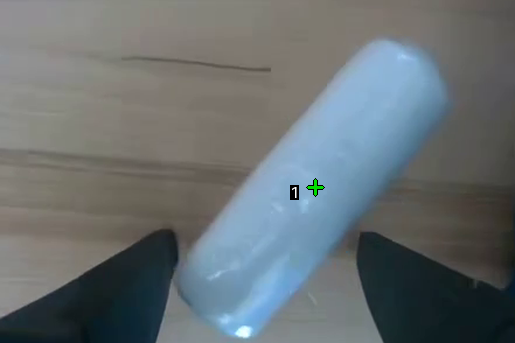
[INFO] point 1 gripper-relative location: Right by 0.9 centimetres, up by 2.2 centimetres, back by 1.2 centimetres
